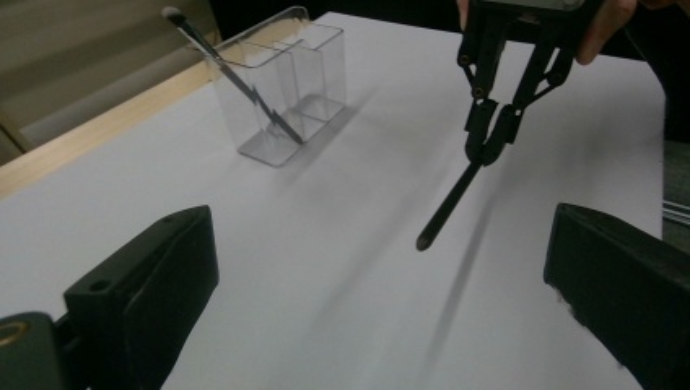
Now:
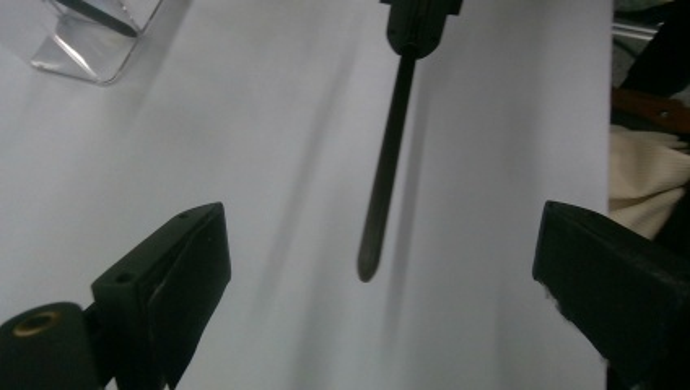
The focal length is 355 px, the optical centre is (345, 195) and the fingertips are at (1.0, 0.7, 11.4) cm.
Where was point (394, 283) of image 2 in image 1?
[445, 316]
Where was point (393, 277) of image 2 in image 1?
[446, 307]
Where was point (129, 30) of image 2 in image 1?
[300, 140]
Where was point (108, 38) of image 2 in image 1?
[284, 143]
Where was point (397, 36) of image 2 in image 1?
[472, 150]
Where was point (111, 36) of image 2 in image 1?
[287, 142]
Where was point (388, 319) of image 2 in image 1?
[435, 342]
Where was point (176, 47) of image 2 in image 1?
[325, 153]
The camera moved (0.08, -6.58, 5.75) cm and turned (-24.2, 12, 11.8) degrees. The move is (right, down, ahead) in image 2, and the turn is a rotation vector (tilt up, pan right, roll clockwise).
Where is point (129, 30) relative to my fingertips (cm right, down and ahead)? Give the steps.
Match in image 1: (300, 140)
Lens distortion: small
Without the rotation = (300, 140) rotated by (24.2, -12, -11.8) degrees = (174, -21)
Shift in y = -21 - 30 = -51 px
Pixels from centre = -21 - 195 = -216 px
Depth = (focal length * move down - pixels from centre * move ahead) / shift = (355 * (-6.58) - (-216) * 5.75) / (-51) = (-2335.9 - (-1242)) / (-51) = -1093.9 / (-51) = 21.4 cm
Right of the camera ≈ -13.2 cm
Down from the camera ≈ -10.1 cm
Offset = (right, down, depth) - fingertips = (-13.2, -10.1, 21.4) - (1.0, 0.7, 11.4) = (-14.2, -10.8, 10.0) cm
Between the fingers? no
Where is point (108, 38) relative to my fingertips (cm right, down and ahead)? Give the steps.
Match in image 1: (284, 143)
Lens distortion: small
Without the rotation = (284, 143) rotated by (24.2, -12, -11.8) degrees = (155, -14)
Shift in y = -14 - 38 = -52 px
Pixels from centre = -14 - 195 = -209 px
Depth = (focal length * move down - pixels from centre * move ahead) / shift = (355 * (-6.58) - (-209) * 5.75) / (-52) = (-2335.9 - (-1201.75)) / (-52) = -1134.15 / (-52) = 21.8 cm
Right of the camera ≈ -14.8 cm
Down from the camera ≈ -9.9 cm
Offset = (right, down, depth) - fingertips = (-14.8, -9.9, 21.8) - (1.0, 0.7, 11.4) = (-15.8, -10.6, 10.4) cm
Between the fingers? no
